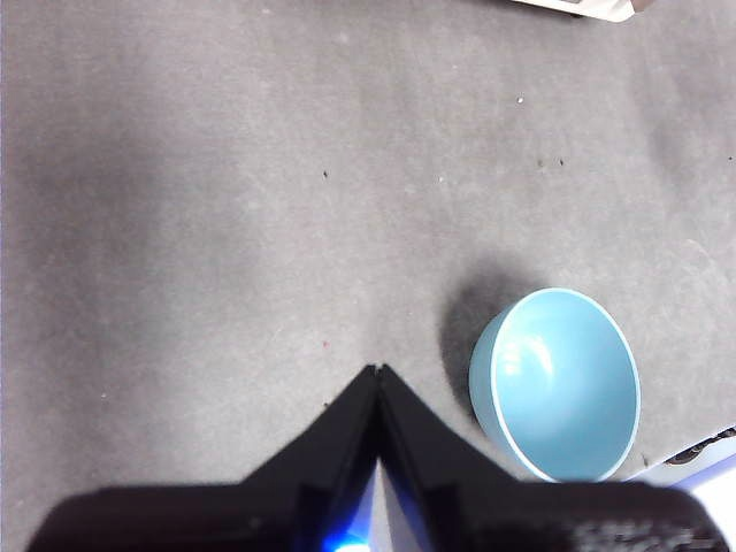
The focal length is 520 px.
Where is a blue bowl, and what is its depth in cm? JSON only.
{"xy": [558, 383], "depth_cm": 37.4}
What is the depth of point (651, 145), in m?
0.49
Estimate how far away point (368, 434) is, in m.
0.10
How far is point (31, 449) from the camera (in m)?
0.24
